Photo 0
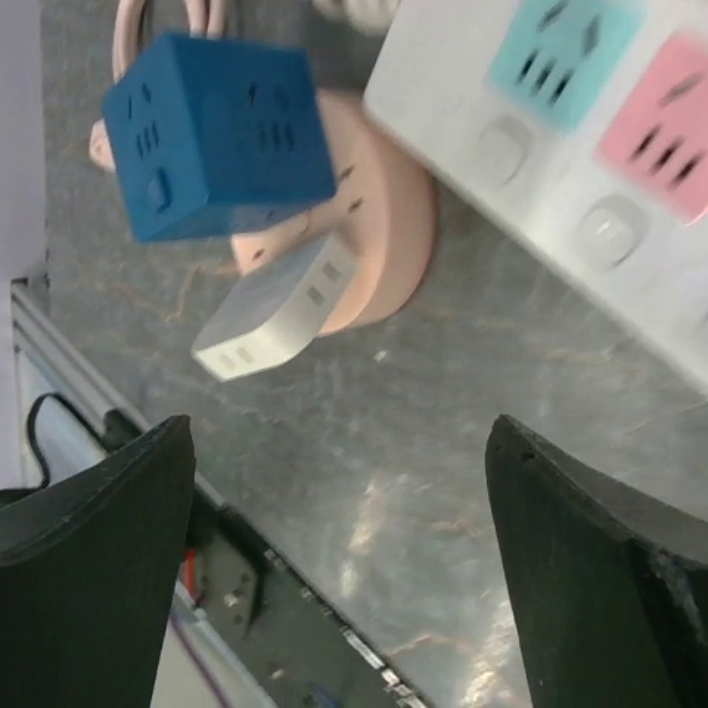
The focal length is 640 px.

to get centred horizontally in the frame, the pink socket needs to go left.
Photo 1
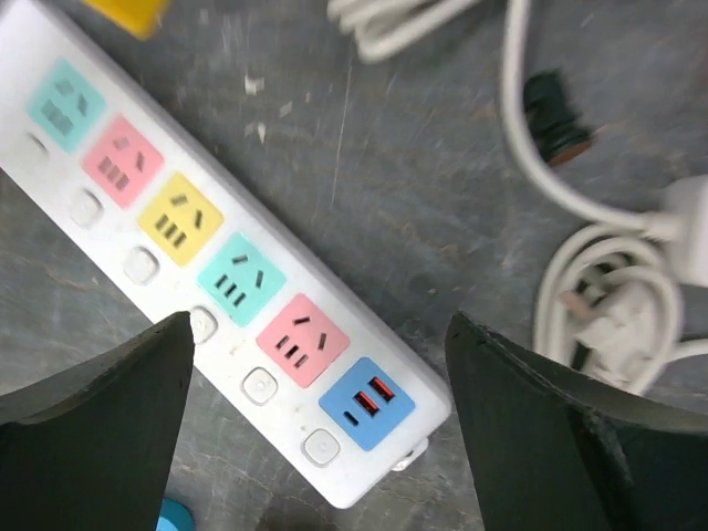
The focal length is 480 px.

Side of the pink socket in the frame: left.
